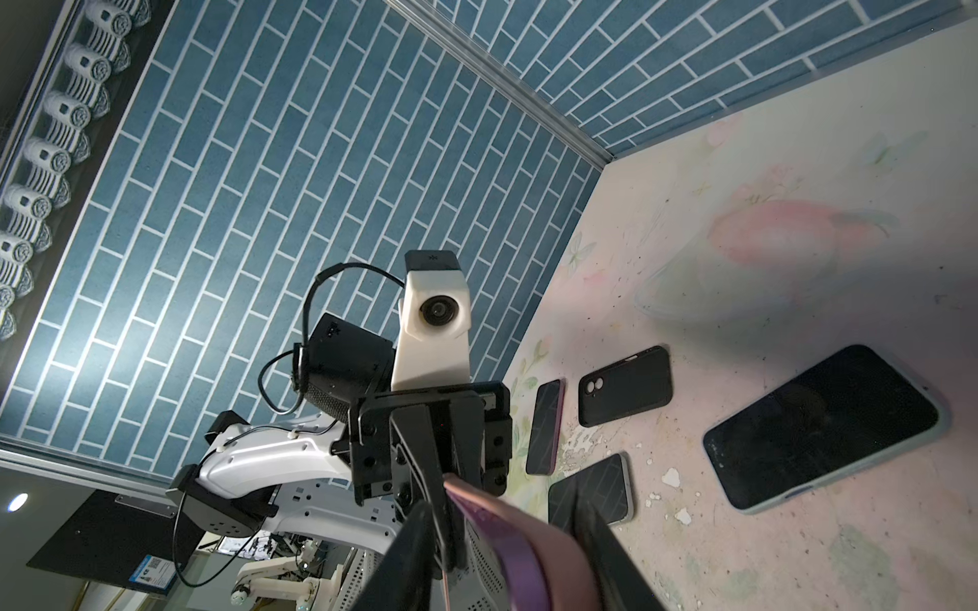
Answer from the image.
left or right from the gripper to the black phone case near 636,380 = right
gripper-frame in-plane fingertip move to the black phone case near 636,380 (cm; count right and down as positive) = [18.6, 18.0]
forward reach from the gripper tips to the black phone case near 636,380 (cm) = 30.4
